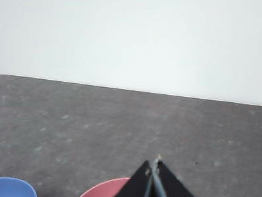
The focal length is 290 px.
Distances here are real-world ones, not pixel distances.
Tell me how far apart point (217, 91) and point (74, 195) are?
1.562 ft

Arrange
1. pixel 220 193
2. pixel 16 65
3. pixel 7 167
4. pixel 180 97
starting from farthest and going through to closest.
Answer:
1. pixel 16 65
2. pixel 180 97
3. pixel 7 167
4. pixel 220 193

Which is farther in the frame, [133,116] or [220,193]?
[133,116]

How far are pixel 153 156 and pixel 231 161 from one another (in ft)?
0.514

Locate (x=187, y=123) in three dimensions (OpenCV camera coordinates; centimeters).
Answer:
(13.8, 6.0, 70.6)

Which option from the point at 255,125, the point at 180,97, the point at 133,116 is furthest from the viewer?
the point at 180,97

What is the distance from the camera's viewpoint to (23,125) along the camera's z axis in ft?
2.443

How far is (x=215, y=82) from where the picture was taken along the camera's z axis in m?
0.788

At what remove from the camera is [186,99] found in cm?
82.0

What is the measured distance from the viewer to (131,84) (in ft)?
2.918

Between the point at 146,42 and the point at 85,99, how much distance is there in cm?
23.4

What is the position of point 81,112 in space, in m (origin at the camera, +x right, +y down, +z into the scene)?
(-0.128, 0.038, 0.784)

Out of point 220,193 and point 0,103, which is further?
point 0,103

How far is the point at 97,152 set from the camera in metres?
0.629

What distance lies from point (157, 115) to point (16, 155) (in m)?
0.335

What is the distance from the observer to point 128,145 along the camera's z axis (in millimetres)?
644

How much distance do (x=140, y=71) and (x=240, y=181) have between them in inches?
17.51

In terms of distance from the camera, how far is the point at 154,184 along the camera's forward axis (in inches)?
4.20

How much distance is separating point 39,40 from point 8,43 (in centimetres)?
11.9

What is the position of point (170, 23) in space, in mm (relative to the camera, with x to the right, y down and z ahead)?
(101, -194, 763)

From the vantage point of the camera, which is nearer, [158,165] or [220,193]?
[158,165]

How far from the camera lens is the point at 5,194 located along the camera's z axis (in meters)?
0.469

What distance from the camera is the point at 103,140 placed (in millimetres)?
665
